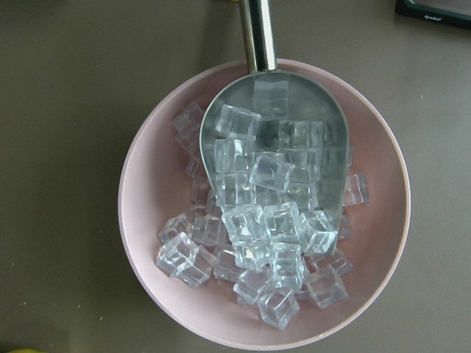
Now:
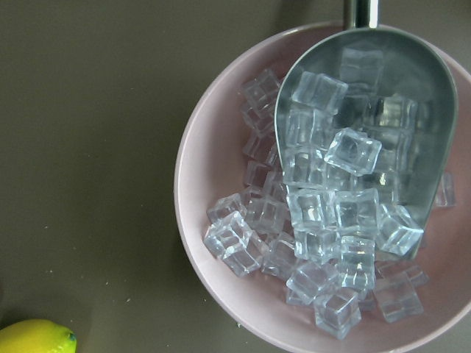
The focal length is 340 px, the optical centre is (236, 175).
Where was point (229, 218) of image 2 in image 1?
[177, 238]
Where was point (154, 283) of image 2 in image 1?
[123, 300]
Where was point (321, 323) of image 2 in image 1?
[266, 318]
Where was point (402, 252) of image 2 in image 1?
[324, 250]
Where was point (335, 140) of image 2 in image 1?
[256, 164]
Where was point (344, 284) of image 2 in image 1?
[278, 285]
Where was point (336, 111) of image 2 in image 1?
[254, 137]
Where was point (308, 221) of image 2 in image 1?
[243, 236]
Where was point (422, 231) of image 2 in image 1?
[336, 231]
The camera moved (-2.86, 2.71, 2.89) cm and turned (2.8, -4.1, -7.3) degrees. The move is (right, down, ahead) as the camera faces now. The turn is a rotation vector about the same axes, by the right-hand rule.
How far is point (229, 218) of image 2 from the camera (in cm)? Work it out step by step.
In image 1: (177, 238)
Lens distortion: small
Without the rotation = (177, 238) rotated by (-2.8, 4.1, 7.3) degrees = (193, 248)
Shift in x = 193 − 229 = -36 px
Pixels from centre = 193 − 236 = -43 px
Depth = (focal length × move right − pixels from centre × move ahead) / shift = (340 × (-2.86) − (-43) × 2.89) / (-36) = (-972.4 − (-124.27)) / (-36) = -848.13 / (-36) = 23.6 cm
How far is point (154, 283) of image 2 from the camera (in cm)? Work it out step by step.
In image 1: (123, 300)
Lens distortion: small
Without the rotation = (123, 300) rotated by (-2.8, 4.1, 7.3) degrees = (132, 302)
Shift in x = 132 − 154 = -22 px
Pixels from centre = 132 − 236 = -104 px
Depth = (focal length × move right − pixels from centre × move ahead) / shift = (340 × (-2.86) − (-104) × 2.89) / (-22) = (-972.4 − (-300.56)) / (-22) = -671.84 / (-22) = 30.5 cm
